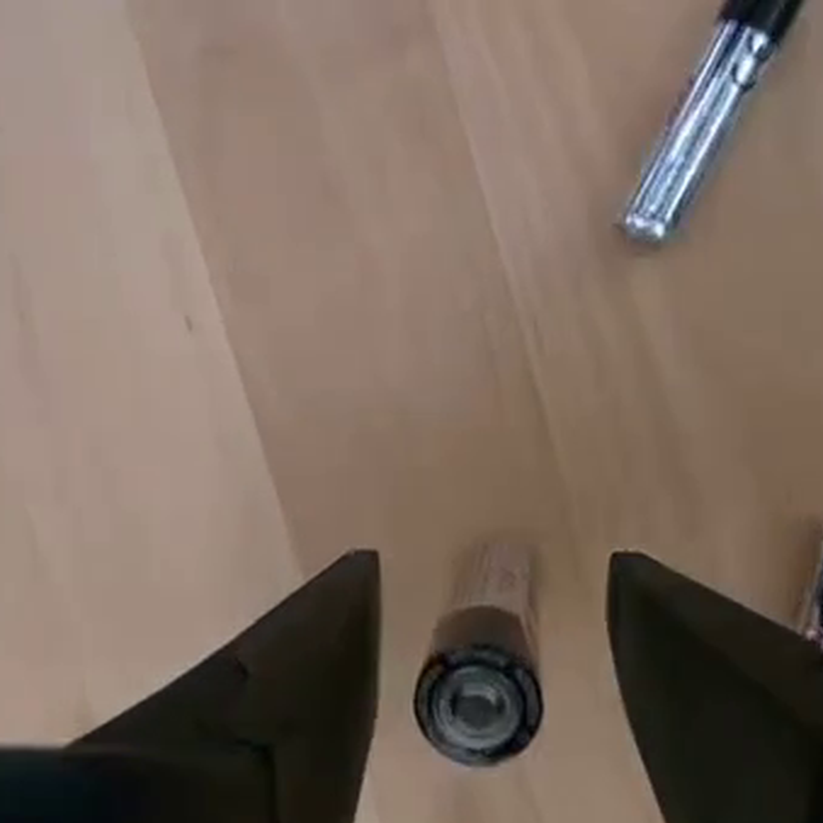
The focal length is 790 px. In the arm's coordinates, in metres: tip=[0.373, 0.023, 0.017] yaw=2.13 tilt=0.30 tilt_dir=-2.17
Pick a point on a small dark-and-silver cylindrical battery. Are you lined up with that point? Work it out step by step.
Small dark-and-silver cylindrical battery: pixel (481, 705)
Where the gripper would land: (511, 582)
Gap right in the picture: about -0.002 m
Gap up in the picture: about -0.007 m
Picture right, in the arm's axes = (cos(yaw), sin(yaw)) = (cos(2.13), sin(2.13)) = (-0.531, 0.848)
Picture up, in the arm's axes = (-sin(yaw), cos(yaw)) = (-0.848, -0.531)
Move = gap right * picture right + gap up * picture up = -0.002 * (-0.531, 0.848) + (-0.007) * (-0.848, -0.531) = (0.007, 0.002) m
Target = tip + move = (0.373, 0.023) + (0.007, 0.002) = (0.380, 0.025) m
Distance to move = sqrt(0.007^2 + 0.002^2) = 0.007 m
Lined up (within 0.02 m)? 0.007 < 0.02, so yes
